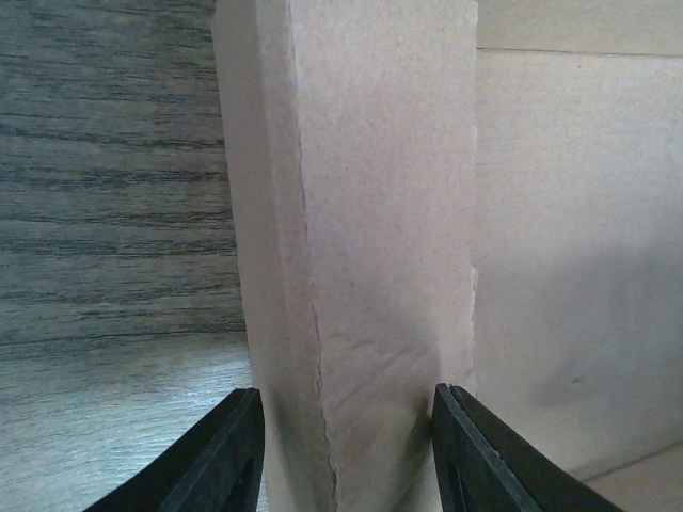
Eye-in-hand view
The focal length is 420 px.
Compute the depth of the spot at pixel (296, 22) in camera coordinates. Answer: 6.8 cm.
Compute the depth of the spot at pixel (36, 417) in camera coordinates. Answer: 10.7 cm.
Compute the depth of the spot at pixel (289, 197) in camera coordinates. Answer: 7.5 cm.
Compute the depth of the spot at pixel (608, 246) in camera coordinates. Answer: 16.5 cm.
